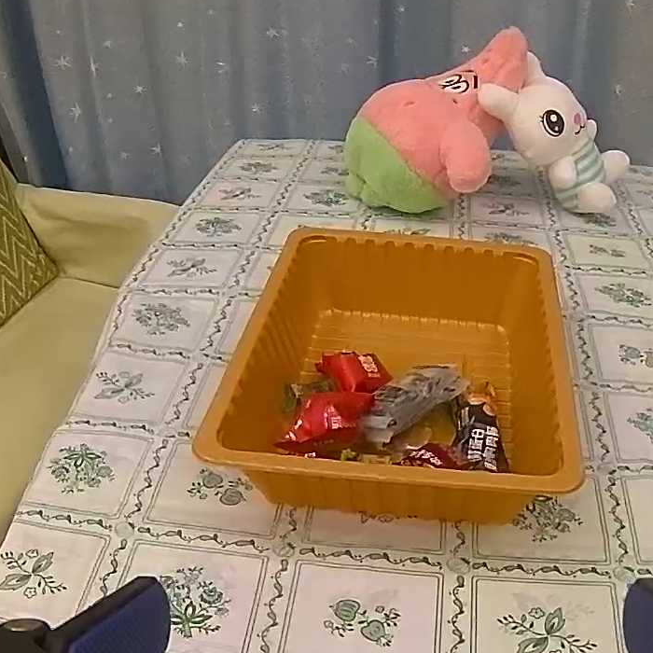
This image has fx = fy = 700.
To grab the pink-green plush at pixel (431, 141) from the side while staying clear of the white bunny plush at pixel (562, 138), approach from its left or right side, camera's view?
Left.

Pushing the white bunny plush at pixel (562, 138) leftward: does that bring it nearer the image centre?
Yes.

Would taping a card over the left half of the image leave the pink-green plush at pixel (431, 141) mostly uncovered?
Yes.

